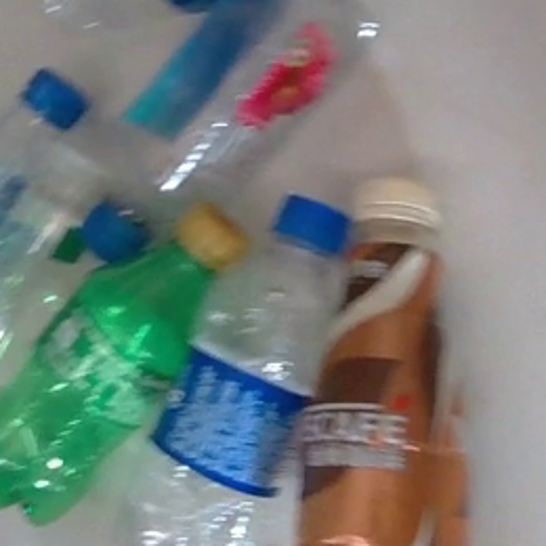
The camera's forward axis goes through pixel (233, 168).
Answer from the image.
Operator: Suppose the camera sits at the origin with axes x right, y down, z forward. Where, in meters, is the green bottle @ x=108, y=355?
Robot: (-0.050, 0.076, 0.333)
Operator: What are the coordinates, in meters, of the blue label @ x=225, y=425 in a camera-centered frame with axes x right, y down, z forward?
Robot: (-0.003, 0.094, 0.301)
